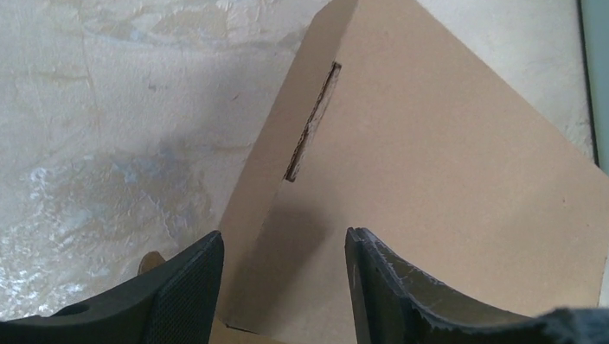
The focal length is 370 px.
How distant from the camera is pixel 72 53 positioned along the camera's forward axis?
0.175m

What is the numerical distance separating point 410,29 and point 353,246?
0.394 ft

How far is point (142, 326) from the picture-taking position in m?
0.073

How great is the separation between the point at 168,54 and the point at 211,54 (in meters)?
0.023

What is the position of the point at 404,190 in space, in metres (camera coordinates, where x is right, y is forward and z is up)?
(0.049, 0.181, -0.009)

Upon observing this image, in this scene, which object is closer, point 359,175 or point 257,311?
point 257,311

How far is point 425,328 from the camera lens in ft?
0.211

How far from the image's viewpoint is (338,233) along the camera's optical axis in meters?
0.162

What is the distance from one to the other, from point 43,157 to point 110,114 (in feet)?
0.112

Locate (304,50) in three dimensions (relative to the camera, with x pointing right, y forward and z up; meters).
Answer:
(0.000, 0.217, 0.071)

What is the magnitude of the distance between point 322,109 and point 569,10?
37.8 centimetres

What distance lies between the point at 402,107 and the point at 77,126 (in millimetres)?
156

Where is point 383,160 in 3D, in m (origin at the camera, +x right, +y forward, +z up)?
(0.038, 0.176, 0.006)

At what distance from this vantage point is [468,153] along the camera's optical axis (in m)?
0.205

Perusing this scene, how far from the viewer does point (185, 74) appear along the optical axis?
19.8 centimetres

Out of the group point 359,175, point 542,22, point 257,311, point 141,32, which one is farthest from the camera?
point 542,22

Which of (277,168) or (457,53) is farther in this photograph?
(457,53)

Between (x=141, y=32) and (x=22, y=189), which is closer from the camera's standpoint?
(x=22, y=189)

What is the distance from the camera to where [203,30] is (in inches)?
8.05

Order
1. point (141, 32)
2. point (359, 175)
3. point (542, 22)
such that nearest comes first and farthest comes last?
point (359, 175) < point (141, 32) < point (542, 22)

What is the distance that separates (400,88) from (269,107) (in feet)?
0.252

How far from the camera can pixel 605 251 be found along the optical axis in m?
0.266

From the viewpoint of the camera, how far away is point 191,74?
7.87 inches
